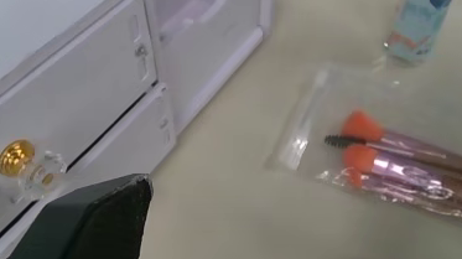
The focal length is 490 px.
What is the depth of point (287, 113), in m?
0.317
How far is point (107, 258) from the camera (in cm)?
7.6
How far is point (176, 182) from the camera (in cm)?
28.3
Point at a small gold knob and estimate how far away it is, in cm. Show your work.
Pixel: (17, 154)
Edges: (0, 172), (30, 143)
Apparent span = √((30 − 0)² + (172 − 143)²) = 42 px
Real span ≈ 1.4 cm
Distance = focal length × real span / apparent span = 490 × 1.4 / 42 = 16.3 cm
